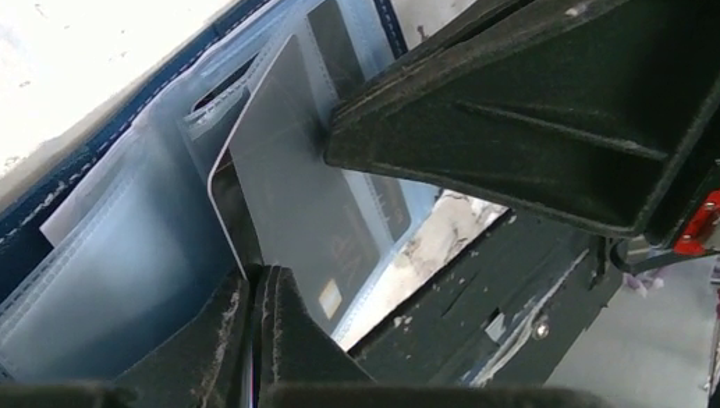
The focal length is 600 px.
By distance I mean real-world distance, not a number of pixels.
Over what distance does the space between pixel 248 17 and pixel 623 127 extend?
9.3 centimetres

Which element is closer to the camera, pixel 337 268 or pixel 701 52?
pixel 701 52

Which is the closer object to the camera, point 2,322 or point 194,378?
point 194,378

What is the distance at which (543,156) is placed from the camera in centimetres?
15.8

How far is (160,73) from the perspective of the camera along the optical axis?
0.432ft

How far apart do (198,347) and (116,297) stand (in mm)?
51

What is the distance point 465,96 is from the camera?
147mm

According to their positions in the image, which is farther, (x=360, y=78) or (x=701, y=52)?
(x=360, y=78)

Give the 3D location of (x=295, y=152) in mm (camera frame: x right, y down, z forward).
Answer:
(-18, -14, 166)

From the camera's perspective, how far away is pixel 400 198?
209 millimetres

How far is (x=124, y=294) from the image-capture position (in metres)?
0.13

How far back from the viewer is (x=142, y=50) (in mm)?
128

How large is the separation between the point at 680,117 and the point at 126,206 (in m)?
0.12

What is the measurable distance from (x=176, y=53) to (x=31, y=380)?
0.08 metres

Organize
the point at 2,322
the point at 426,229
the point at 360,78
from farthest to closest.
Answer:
the point at 426,229 → the point at 360,78 → the point at 2,322

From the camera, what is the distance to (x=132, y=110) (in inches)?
5.04

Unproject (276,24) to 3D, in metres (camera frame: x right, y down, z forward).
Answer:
(-0.022, -0.047, 0.155)

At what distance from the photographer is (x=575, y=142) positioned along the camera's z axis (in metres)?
0.15

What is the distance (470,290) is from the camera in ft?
0.90

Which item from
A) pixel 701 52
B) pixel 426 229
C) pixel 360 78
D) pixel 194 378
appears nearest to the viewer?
pixel 194 378

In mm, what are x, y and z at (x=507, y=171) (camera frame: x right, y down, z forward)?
(37, -8, 160)

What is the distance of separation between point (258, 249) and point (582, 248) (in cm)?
26.5
